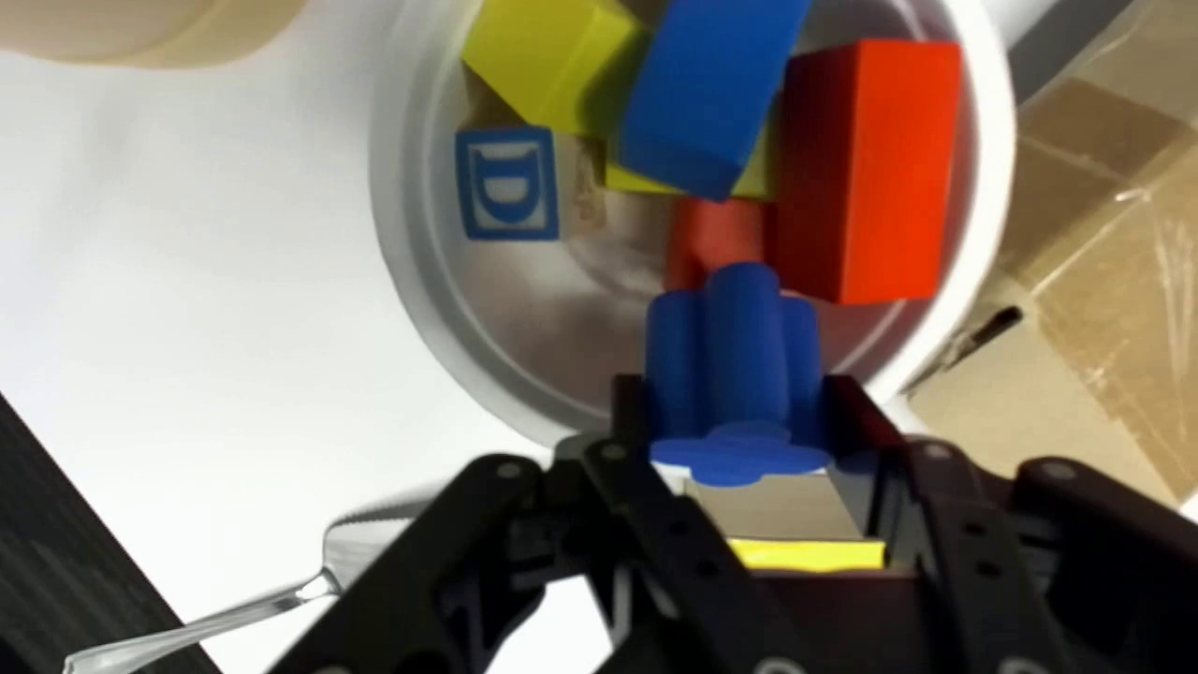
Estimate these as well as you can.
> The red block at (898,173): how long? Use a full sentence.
From one end to the other, the red block at (898,173) is roughly 60 mm.
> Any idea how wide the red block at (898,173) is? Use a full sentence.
The span of the red block at (898,173) from edge to edge is 41 mm.
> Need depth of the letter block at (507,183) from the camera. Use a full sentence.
Along the camera's viewing axis, the letter block at (507,183) is 169 mm out.
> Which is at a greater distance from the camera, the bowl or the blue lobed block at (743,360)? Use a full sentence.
Of the bowl and the blue lobed block at (743,360), the more remote from the camera is the bowl.
